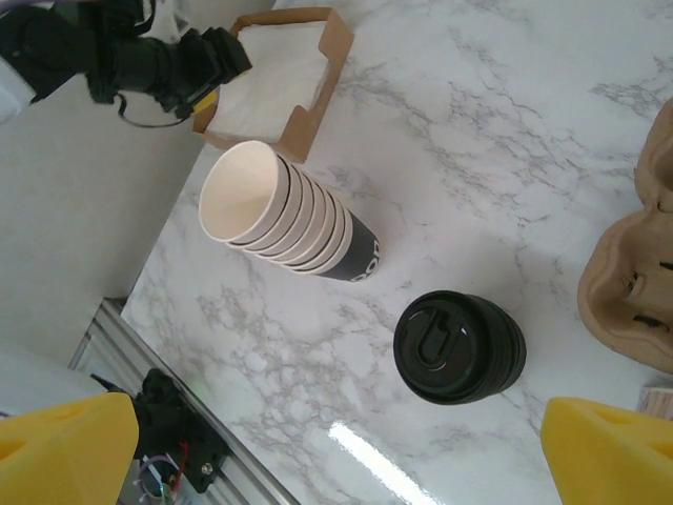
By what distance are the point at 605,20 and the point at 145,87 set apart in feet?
1.595

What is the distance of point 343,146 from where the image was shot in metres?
0.561

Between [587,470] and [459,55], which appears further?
[459,55]

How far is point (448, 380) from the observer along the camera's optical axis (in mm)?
306

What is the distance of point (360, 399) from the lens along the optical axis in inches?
18.02

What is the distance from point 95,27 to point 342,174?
30.5 centimetres

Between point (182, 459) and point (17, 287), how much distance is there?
38.5cm

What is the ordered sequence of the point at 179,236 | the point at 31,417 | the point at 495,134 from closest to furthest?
the point at 31,417
the point at 495,134
the point at 179,236

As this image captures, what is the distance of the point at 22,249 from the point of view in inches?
24.84

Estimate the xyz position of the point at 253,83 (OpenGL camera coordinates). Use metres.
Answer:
(-0.129, 0.270, -0.645)

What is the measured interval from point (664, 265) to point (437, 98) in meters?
0.302

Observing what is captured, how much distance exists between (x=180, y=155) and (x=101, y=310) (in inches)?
12.72

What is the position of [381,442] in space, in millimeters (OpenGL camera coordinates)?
(47, -196, -433)

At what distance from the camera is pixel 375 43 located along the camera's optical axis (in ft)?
1.898

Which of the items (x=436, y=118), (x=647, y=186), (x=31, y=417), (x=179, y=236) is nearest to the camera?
(x=31, y=417)

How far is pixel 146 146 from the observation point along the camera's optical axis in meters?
0.710

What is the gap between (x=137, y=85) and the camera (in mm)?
428

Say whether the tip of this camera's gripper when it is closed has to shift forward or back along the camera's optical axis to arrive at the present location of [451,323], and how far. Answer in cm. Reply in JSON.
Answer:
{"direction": "forward", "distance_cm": 21.8}

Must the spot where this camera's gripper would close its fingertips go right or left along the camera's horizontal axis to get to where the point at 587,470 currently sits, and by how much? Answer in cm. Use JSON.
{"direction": "right", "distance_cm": 4.7}

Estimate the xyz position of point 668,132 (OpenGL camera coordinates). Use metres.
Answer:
(0.247, 0.092, -0.305)

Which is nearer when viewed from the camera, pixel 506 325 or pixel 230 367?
pixel 506 325

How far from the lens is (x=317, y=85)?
1.876 feet

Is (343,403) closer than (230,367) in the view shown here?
Yes

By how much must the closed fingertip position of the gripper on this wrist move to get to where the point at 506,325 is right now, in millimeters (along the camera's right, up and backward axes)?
(134, -19, -234)

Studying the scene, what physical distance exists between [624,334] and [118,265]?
2.523 feet

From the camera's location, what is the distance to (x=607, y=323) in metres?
0.300

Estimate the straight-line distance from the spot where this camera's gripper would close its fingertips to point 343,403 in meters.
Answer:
0.396
